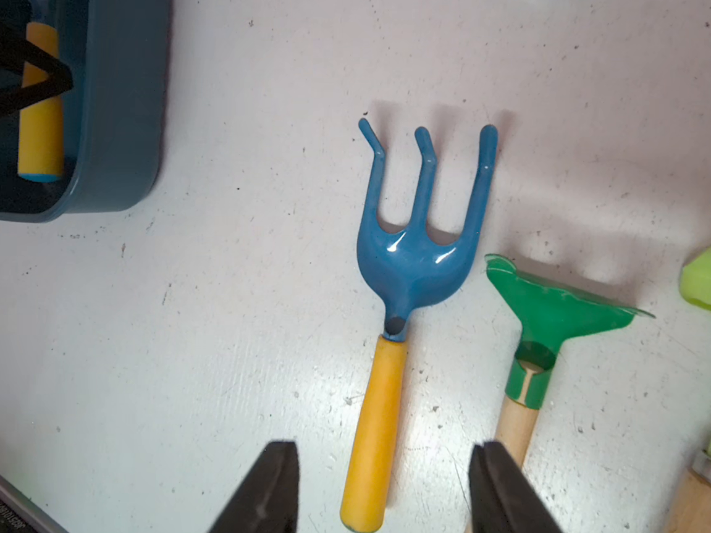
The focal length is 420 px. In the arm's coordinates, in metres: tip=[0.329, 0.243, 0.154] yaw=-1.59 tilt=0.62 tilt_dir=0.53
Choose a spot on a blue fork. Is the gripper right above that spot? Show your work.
Blue fork: pixel (416, 258)
Going straight down, the gripper lands at: (485, 344)
Offset right in the picture ~ -0.037 m
Offset up in the picture ~ 0.044 m
Picture right, in the arm's axes = (cos(yaw), sin(yaw)) = (cos(-1.59), sin(-1.59)) = (-0.019, -1.000)
Picture up, in the arm's axes = (-sin(yaw), cos(yaw)) = (1.000, -0.019)
Move = offset right * picture right + offset up * picture up = -0.037 * (-0.019, -1.000) + 0.044 * (1.000, -0.019) = (0.045, 0.036) m
Goal = tip + move = (0.329, 0.243) + (0.045, 0.036) = (0.374, 0.279) m
Distance to move = sqrt(0.045**2 + 0.036**2) = 0.058 m
Lined up (within 0.02 m)? 0.058 >= 0.02, so no
